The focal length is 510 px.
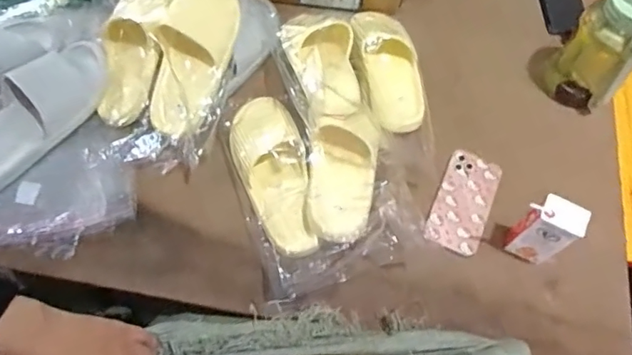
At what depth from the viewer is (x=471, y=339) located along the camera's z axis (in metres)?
0.641

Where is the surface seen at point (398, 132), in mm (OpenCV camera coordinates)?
(126, -68, 778)

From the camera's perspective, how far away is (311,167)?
0.697 meters

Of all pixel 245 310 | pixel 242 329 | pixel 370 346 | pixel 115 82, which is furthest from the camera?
pixel 115 82

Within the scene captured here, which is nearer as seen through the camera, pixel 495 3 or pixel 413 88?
pixel 413 88

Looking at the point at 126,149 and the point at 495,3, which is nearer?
the point at 126,149

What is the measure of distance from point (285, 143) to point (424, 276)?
27.5 centimetres

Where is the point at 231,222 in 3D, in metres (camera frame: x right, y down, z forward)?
(-0.127, 0.068, 0.765)

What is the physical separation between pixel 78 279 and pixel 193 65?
0.341 m

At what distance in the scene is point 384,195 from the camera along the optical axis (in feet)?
2.099

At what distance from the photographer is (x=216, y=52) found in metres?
0.762

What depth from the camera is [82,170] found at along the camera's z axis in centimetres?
74.7

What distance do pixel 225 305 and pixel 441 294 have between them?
0.989 feet

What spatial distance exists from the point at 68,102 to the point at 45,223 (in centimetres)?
18.4

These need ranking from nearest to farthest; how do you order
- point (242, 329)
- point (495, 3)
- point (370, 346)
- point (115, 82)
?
point (242, 329) < point (370, 346) < point (115, 82) < point (495, 3)

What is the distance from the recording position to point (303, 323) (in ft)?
1.969

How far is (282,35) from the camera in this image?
799mm

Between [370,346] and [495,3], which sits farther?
[495,3]

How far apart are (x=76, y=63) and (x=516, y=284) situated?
74.1 centimetres

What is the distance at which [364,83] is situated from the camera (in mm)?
712

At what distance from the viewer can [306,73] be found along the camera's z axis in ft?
2.388

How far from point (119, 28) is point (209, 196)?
11.30 inches

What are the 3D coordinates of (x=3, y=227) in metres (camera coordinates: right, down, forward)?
(-0.431, 0.068, 0.701)
